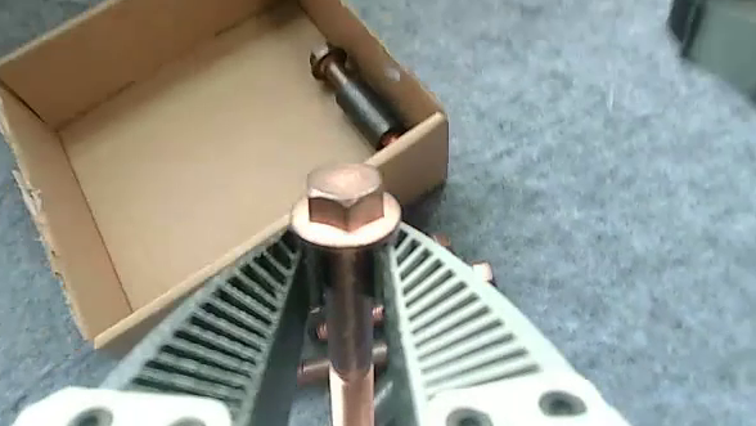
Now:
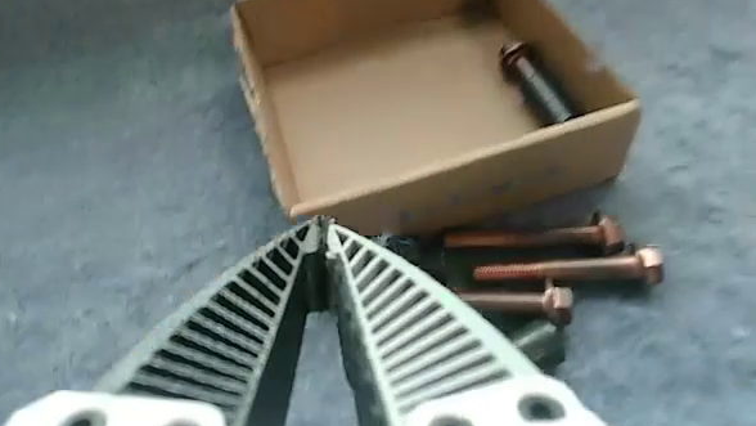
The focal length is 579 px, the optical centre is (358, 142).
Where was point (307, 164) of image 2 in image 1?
[127, 238]
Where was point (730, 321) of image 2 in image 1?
[568, 312]
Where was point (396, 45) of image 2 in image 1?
[201, 68]
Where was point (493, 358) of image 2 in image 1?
on the gripper
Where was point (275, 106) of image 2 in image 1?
[79, 178]
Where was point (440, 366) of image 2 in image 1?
on the gripper
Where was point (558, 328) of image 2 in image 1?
hidden
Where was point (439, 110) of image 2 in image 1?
[259, 138]
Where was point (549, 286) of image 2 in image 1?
hidden
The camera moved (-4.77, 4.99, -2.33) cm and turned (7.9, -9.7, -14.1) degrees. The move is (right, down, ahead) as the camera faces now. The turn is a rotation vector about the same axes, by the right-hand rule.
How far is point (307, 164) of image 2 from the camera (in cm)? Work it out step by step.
Same point in image 1: (127, 238)
Lens distortion: small
Corrected for the turn = (127, 238) rotated by (-7.9, 9.7, 14.1) degrees = (204, 268)
Disparity in y = 268 − 164 = 104 px
Pixels from centre = 268 − 142 = 126 px
Depth = (focal length × move down − pixels from centre × move ahead) ÷ disparity = (579 × 4.99 − 126 × (-2.33)) ÷ 104 = (2889.21 − (-293.58)) ÷ 104 = 3182.79 ÷ 104 = 30.6 cm
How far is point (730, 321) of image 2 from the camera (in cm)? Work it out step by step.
Same point in image 1: (568, 312)
Lens distortion: small
Corrected for the turn = (568, 312) rotated by (-7.9, 9.7, 14.1) degrees = (637, 487)
Disparity in y = 487 − 321 = 166 px
Pixels from centre = 487 − 142 = 345 px
Depth = (focal length × move down − pixels from centre × move ahead) ÷ disparity = (579 × 4.99 − 345 × (-2.33)) ÷ 166 = (2889.21 − (-803.85)) ÷ 166 = 3693.06 ÷ 166 = 22.2 cm
